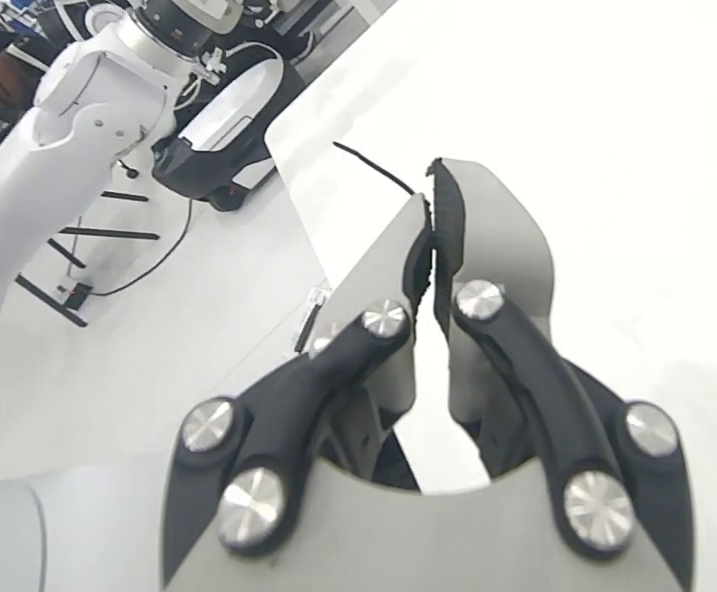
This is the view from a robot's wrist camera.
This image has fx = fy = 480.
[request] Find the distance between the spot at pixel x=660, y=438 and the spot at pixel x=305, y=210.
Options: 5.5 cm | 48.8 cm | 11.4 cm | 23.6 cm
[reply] 48.8 cm
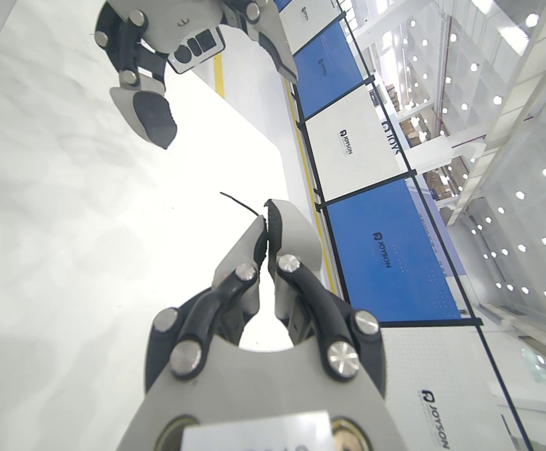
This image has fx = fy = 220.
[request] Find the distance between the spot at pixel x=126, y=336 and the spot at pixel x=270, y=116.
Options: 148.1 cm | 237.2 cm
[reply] 237.2 cm
